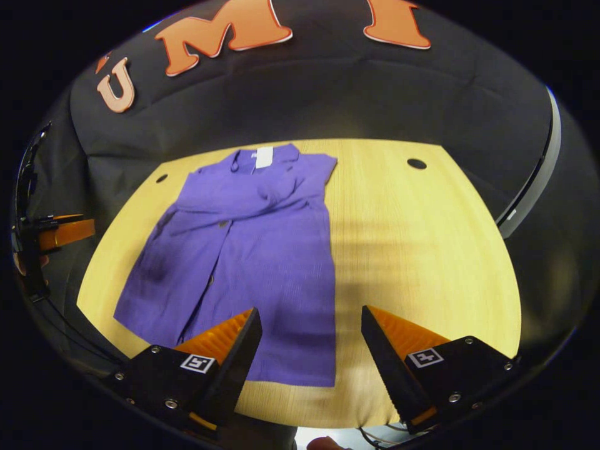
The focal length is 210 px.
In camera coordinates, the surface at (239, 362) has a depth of 8.4 cm.
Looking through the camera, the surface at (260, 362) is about 19.3 cm away.
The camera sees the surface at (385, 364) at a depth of 7.8 cm.
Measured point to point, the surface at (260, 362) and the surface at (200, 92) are 69.0 cm apart.
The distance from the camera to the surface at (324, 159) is 48.0 cm.
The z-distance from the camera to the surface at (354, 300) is 24.3 cm.
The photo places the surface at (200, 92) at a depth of 39.1 cm.
